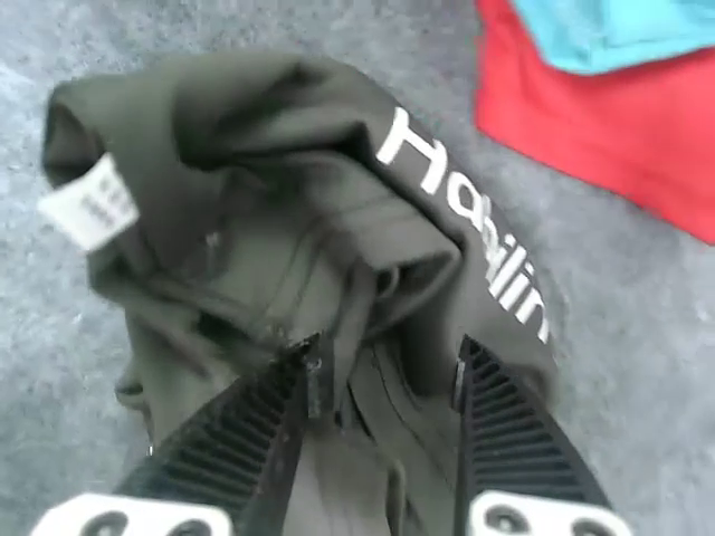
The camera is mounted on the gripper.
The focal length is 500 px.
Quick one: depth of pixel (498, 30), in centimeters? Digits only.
15.8
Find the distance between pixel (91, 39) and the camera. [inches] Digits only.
6.3
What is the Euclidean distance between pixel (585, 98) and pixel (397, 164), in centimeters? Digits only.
7.4
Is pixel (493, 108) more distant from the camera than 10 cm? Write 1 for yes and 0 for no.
1
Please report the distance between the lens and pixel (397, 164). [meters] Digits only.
0.134
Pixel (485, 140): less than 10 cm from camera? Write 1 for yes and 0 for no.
0
